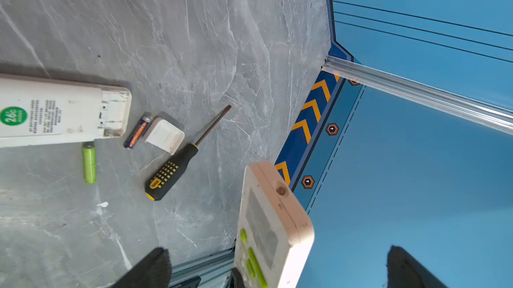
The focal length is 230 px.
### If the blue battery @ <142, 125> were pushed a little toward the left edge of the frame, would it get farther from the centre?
yes

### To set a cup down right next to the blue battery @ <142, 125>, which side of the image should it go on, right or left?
left

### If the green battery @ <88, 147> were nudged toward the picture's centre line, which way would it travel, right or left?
right

